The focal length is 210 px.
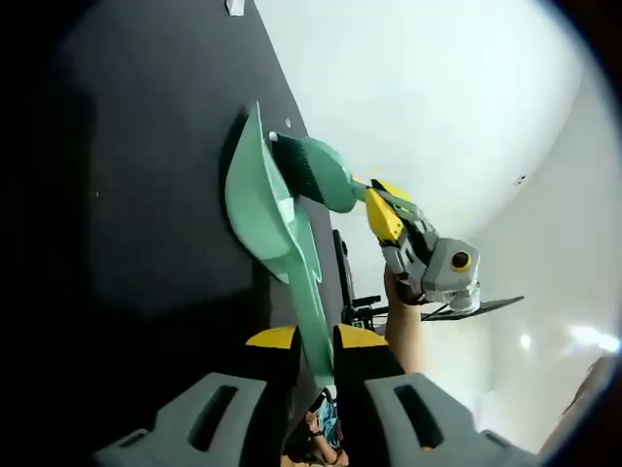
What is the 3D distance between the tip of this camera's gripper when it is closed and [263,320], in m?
0.038

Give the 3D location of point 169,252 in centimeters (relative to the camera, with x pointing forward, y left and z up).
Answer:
(6.6, 5.8, -0.7)

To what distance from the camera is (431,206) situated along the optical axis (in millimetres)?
1174

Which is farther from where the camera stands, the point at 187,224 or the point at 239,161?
the point at 239,161

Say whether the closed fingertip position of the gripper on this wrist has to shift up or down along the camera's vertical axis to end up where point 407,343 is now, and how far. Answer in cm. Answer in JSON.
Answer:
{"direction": "down", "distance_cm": 13.7}

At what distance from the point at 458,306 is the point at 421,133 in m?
0.725

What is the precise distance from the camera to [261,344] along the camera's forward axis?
81 millimetres

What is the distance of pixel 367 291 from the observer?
227.2 cm

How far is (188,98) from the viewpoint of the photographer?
78 millimetres

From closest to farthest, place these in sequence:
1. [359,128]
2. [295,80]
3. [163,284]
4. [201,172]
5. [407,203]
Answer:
[163,284] < [201,172] < [407,203] < [295,80] < [359,128]

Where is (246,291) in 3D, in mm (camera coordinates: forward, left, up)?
(122, 44, -36)

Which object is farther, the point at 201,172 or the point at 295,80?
the point at 295,80

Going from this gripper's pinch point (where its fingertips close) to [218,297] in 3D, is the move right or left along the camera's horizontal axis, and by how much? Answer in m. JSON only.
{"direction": "left", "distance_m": 0.047}

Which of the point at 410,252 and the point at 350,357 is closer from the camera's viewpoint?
the point at 350,357

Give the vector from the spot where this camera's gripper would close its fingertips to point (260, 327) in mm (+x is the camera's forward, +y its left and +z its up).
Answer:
(5, 35, -14)

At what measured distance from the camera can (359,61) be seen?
0.419m

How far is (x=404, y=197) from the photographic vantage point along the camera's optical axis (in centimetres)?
20.6

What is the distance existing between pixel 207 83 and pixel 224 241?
107 millimetres

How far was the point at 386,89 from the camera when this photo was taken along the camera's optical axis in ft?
1.664

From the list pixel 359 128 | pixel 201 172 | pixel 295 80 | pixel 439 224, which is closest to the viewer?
pixel 201 172

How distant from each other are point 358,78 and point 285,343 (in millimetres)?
657

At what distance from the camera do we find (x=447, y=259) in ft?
0.713

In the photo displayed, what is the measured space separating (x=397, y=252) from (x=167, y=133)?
0.717ft

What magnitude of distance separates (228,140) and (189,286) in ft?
0.333

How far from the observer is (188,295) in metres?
0.073

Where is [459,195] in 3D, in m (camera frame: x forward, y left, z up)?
(1.059, -0.913, 0.250)

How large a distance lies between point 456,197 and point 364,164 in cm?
73.9
